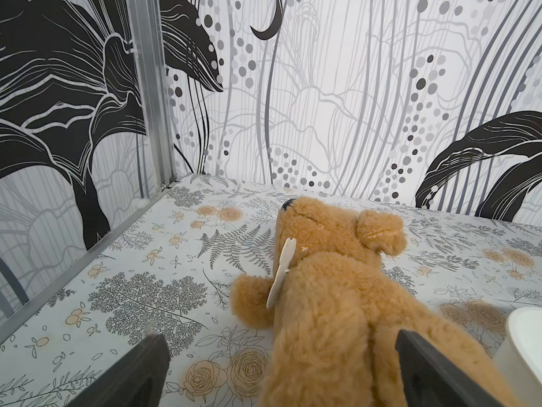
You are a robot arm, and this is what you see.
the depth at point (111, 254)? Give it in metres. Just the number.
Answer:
0.318
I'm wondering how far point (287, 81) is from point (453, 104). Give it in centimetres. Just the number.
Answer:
28.6
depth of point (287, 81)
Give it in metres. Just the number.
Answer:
0.438
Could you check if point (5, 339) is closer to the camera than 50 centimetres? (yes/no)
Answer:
Yes
